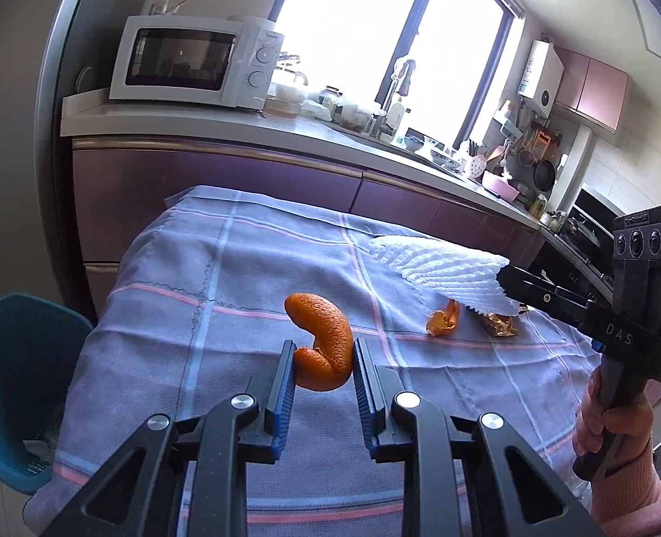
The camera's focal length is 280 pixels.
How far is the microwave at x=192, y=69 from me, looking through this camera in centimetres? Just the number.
53.0

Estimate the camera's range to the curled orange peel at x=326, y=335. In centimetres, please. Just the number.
12.2

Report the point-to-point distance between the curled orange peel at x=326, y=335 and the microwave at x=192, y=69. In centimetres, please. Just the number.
76.7

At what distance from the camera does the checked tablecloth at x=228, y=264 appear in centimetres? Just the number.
26.2

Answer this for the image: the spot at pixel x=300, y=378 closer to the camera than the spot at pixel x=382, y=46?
Yes

